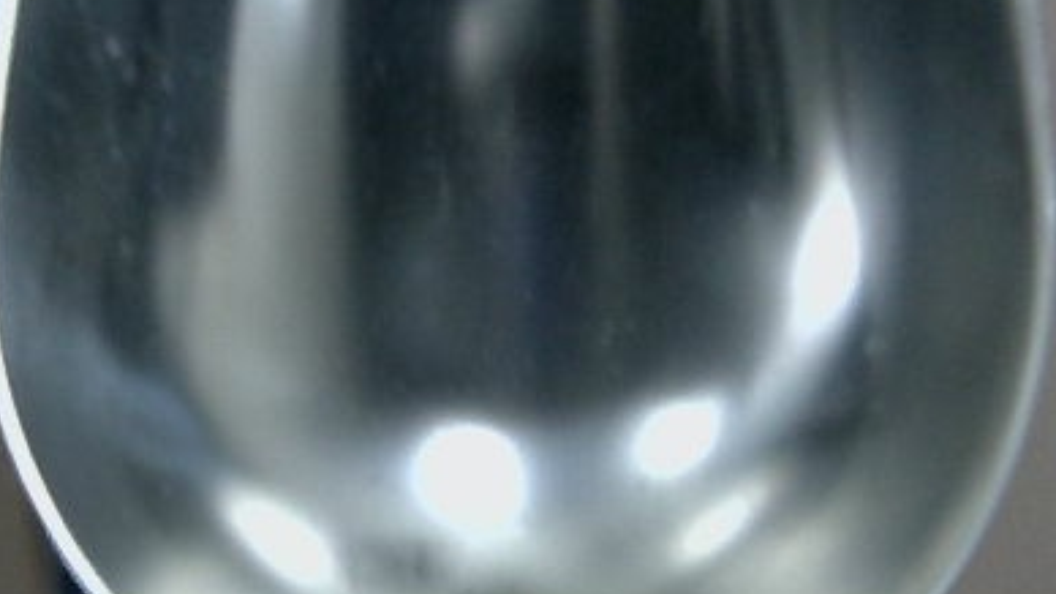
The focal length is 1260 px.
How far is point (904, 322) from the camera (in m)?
0.138
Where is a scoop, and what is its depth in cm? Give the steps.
Position in the image: (515, 189)
Edges: (6, 434), (1019, 434)
Apparent size = 1019 - 6 = 1013 px
True size ≈ 10.8 cm
Distance from the camera = focal length × true size / apparent size = 1260 × 10.8 / 1013 = 13.4 cm
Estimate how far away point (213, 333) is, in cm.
13.2
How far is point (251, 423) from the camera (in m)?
0.133
